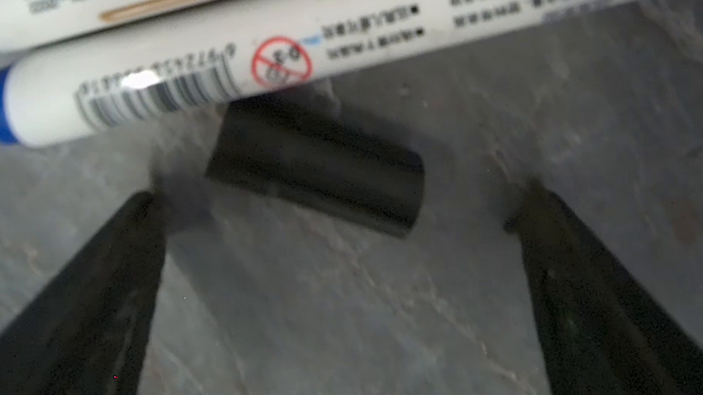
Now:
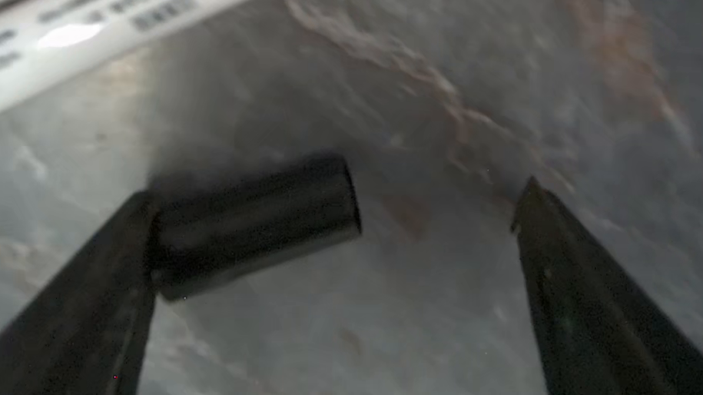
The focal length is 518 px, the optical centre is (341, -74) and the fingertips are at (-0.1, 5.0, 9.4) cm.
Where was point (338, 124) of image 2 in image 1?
[646, 120]
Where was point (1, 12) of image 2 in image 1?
out of view
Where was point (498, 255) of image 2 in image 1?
out of view
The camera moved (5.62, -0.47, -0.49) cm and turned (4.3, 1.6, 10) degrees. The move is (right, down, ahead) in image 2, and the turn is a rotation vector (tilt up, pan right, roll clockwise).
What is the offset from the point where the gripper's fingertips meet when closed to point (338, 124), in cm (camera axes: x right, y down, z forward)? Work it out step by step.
In image 1: (646, 120)
Lens distortion: small
Corrected for the turn = (646, 120) rotated by (-4.3, -1.6, -10) degrees = (667, 106)
Disparity in x = 667 - 338 = 329 px
Pixels from centre = 667 - 341 = 326 px
Depth = (focal length · move right - pixels from centre · move ahead) / disparity = (518 · 5.62 - 326 · (-0.49)) / 329 = (2911.16 - (-159.74)) / 329 = 3070.9 / 329 = 9.3 cm
Right of the camera ≈ -0.1 cm
Down from the camera ≈ 3.4 cm
Offset = (right, down, depth) - fingertips = (-0.1, 3.4, 9.3) - (-0.1, 5.0, 9.4) = (0.0, -1.6, -0.1) cm
If I closed now, would that point be between the fingertips? maybe
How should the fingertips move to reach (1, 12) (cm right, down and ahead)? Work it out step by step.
In image 1: out of view, so can't triangulate
Estimated depth ≈ 7.7 cm
Right of the camera = (x - centre x) · depth / focal length = (1 - 341) · 7.7 / 518 = -5.1 cm
Down from the camera = (y - centre y) · depth / focal length = (12 - (-74)) · 7.7 / 518 = 1.3 cm
Offset = (right, down, depth) - fingertips = (-5.1, 1.3, 7.7) - (-0.1, 5.0, 9.4) = (-5.0, -3.7, -1.7) cm
If I closed now, would that point be between the fingertips? no
